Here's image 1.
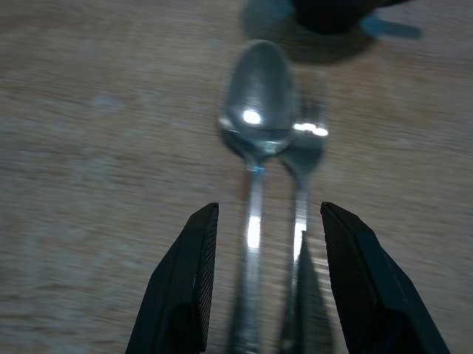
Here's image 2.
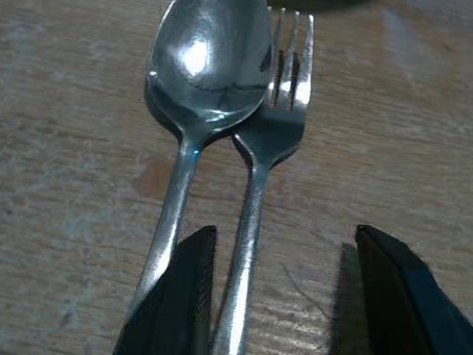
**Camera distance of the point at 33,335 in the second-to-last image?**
Roughly 10.8 centimetres

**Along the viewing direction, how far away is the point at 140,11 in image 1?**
Roughly 21.7 centimetres

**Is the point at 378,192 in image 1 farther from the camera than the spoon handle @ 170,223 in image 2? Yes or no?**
Yes

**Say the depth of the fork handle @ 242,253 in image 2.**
Roughly 10.7 centimetres

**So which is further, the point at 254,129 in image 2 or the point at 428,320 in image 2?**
The point at 254,129 in image 2

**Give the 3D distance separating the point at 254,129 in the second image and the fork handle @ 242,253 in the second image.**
Roughly 4.1 centimetres

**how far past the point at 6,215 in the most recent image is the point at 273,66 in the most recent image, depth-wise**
Roughly 3.7 centimetres

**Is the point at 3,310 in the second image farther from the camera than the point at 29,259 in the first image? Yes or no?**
No

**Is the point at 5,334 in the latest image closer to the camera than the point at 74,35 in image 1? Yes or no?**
Yes

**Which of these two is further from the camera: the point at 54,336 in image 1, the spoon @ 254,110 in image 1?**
The spoon @ 254,110 in image 1

